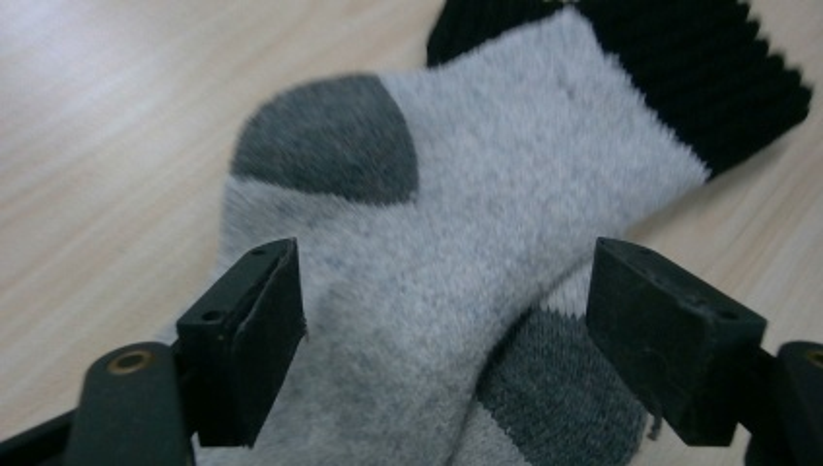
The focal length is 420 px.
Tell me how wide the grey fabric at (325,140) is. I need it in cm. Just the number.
5.2
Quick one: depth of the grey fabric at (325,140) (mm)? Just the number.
129
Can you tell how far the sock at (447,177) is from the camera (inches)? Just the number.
5.4
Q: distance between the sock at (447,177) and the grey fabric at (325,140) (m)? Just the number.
0.040
